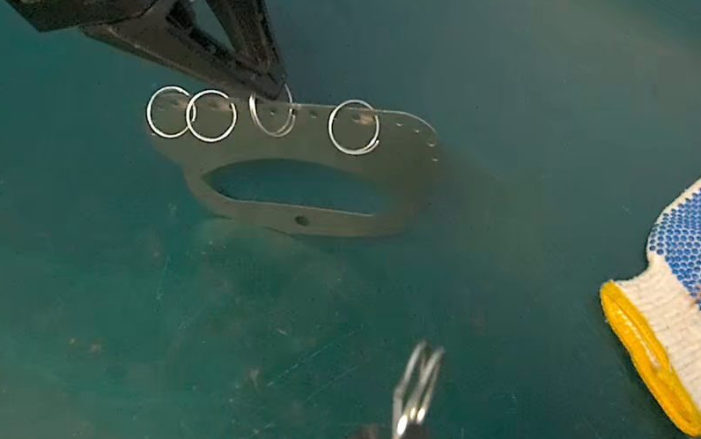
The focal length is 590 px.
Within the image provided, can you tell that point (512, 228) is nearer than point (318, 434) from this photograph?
No

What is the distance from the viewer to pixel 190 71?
8.84 inches

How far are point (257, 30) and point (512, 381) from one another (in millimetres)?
200

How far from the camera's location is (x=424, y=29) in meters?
0.42

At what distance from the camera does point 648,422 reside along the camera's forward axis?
29.9cm

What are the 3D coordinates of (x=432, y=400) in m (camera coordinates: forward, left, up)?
(0.299, -0.041, -0.078)

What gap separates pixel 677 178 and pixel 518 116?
106mm

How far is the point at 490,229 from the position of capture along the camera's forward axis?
1.132 feet

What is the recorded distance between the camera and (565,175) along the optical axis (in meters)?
0.37

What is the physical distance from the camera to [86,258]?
32.4 centimetres

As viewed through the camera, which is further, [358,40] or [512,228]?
[358,40]

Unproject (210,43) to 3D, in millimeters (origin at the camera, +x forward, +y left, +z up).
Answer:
(223, 53, 64)

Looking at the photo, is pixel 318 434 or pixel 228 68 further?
pixel 318 434

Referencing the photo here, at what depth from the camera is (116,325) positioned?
308mm

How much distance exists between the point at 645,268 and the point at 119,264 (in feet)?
0.95

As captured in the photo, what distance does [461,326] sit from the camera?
31.7 cm

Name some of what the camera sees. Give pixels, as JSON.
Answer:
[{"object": "keyring", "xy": [354, 128]}, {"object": "keys", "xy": [414, 392]}]

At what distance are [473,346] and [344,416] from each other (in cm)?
7.2
